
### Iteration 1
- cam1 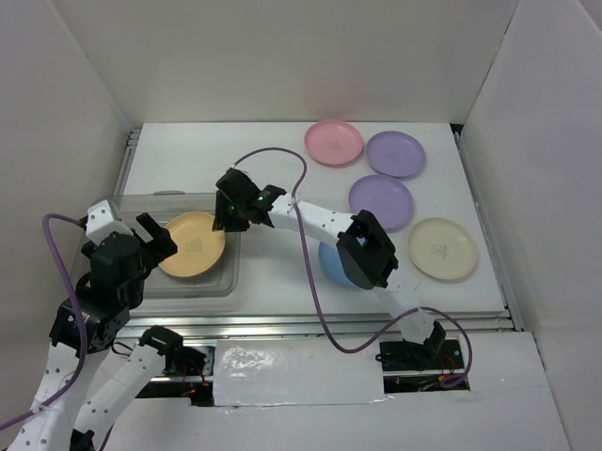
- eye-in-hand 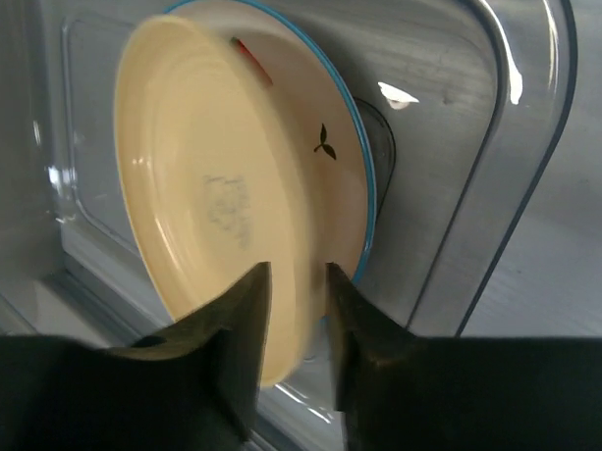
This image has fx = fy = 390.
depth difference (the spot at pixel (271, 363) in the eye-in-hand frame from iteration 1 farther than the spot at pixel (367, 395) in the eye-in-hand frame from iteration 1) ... 14.6 centimeters

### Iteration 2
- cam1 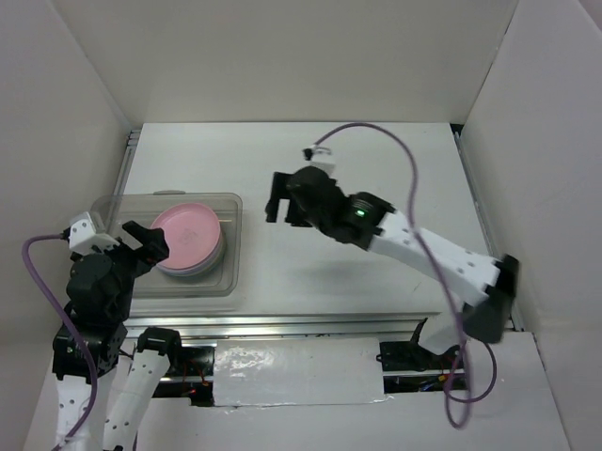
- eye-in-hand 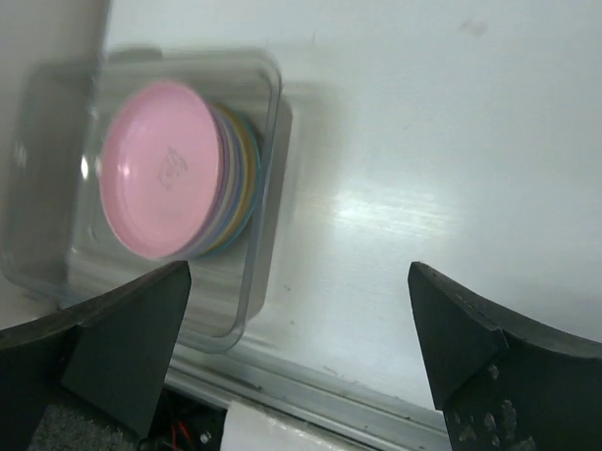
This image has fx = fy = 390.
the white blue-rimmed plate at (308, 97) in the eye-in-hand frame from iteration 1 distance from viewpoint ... 17.6 centimeters
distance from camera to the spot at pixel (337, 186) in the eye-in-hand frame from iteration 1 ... 18.1 centimeters
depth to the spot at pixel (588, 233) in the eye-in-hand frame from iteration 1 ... 15.5 centimeters
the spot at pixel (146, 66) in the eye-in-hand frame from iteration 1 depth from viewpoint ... 21.4 centimeters
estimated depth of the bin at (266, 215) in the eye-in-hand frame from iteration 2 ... 46.4 centimeters
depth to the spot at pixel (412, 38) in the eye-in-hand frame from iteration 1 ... 17.2 centimeters
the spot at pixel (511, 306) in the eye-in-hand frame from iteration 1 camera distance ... 18.2 centimeters
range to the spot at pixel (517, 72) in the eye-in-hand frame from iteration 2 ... 35.5 centimeters
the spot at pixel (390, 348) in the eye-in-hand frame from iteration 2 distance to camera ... 39.7 centimeters
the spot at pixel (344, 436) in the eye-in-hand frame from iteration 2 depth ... 42.1 centimeters
